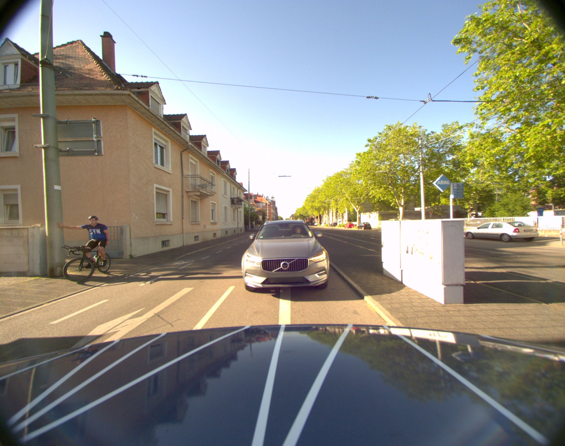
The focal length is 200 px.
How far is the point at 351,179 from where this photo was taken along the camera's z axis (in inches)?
1622

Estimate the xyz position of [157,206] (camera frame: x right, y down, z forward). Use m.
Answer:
(-7.38, -1.07, 11.62)

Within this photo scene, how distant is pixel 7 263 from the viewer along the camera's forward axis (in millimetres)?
5802

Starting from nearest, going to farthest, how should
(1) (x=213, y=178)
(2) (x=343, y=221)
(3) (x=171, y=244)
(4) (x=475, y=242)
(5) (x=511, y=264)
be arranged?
(5) (x=511, y=264)
(3) (x=171, y=244)
(4) (x=475, y=242)
(1) (x=213, y=178)
(2) (x=343, y=221)

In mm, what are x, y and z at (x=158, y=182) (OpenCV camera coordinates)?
(-7213, -2462, 11434)

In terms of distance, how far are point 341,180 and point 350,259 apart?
119 feet

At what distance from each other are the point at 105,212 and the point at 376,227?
143 feet

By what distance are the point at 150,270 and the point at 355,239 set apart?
1456 centimetres

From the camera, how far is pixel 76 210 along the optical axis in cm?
924

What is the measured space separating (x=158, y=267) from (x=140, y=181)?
15.7 feet

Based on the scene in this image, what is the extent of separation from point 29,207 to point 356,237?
2071cm

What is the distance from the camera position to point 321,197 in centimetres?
7415

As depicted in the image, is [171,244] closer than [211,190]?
Yes

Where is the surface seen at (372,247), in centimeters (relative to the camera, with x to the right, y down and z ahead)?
(512, 129, 1141)

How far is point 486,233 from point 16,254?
81.7 ft

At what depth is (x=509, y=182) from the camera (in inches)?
1526

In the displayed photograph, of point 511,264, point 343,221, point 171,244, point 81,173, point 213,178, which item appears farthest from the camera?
point 343,221

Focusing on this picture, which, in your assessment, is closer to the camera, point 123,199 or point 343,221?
point 123,199

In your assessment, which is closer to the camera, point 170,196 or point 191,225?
point 170,196

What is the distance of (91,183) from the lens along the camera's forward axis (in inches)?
361

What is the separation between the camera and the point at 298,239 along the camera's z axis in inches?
215

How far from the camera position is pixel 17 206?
9251mm

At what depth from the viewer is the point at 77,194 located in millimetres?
9207
